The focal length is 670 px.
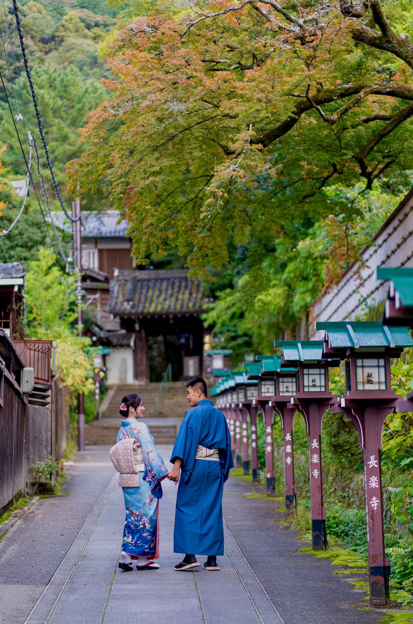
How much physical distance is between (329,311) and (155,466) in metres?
13.8

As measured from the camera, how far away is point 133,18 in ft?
42.6

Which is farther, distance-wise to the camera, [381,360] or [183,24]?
[183,24]

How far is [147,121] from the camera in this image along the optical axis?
10797 mm

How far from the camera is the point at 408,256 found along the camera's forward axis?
1141cm

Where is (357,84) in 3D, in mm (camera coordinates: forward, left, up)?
(10680, -2406, 3636)

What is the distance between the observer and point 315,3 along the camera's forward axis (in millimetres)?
11523

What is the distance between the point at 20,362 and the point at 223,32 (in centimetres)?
663

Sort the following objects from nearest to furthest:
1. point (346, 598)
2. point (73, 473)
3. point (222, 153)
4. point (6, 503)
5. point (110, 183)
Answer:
1. point (346, 598)
2. point (6, 503)
3. point (222, 153)
4. point (73, 473)
5. point (110, 183)

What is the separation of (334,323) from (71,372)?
14.5 m

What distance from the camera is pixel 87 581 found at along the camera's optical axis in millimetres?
6270

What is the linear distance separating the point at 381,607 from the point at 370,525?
25.0 inches

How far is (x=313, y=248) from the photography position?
19.3m

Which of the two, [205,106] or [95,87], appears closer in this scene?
[205,106]

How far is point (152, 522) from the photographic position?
6.85 m

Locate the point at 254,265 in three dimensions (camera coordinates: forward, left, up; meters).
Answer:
(13.76, -0.99, 0.95)

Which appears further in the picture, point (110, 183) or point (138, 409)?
point (110, 183)

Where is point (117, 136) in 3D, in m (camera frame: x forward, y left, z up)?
(11.73, 1.55, 3.07)

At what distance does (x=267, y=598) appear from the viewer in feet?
18.6

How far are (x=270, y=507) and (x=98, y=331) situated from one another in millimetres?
24707

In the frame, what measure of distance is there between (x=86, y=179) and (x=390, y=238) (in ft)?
19.0

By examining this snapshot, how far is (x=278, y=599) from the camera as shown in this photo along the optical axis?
5.64 m

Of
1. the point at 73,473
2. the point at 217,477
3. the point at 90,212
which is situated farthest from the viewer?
the point at 90,212
